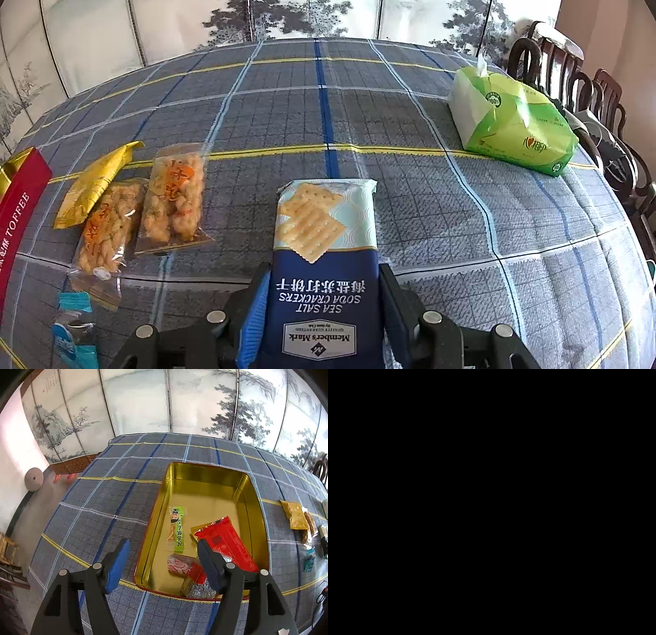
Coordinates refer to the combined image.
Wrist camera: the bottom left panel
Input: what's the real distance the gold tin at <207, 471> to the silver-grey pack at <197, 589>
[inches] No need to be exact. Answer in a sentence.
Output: The distance of the gold tin at <207, 471> from the silver-grey pack at <197, 589> is about 9 inches.
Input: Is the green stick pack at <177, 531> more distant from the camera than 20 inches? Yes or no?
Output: No
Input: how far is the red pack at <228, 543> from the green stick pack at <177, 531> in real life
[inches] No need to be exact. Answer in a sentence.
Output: Going straight from the green stick pack at <177, 531> to the red pack at <228, 543> covers 3 inches.
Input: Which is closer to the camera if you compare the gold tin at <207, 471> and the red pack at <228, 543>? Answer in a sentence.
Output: Measured from the camera, the closer of the gold tin at <207, 471> and the red pack at <228, 543> is the red pack.
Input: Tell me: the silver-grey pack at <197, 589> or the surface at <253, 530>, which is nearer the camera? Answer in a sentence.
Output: Checking the silver-grey pack at <197, 589> against the surface at <253, 530>, the one with less depth is the silver-grey pack at <197, 589>.
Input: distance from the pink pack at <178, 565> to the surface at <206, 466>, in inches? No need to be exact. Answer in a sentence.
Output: The distance of the pink pack at <178, 565> from the surface at <206, 466> is about 8 inches.
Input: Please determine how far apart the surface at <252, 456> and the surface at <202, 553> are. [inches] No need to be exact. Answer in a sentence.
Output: The actual distance between the surface at <252, 456> and the surface at <202, 553> is close to 18 inches.
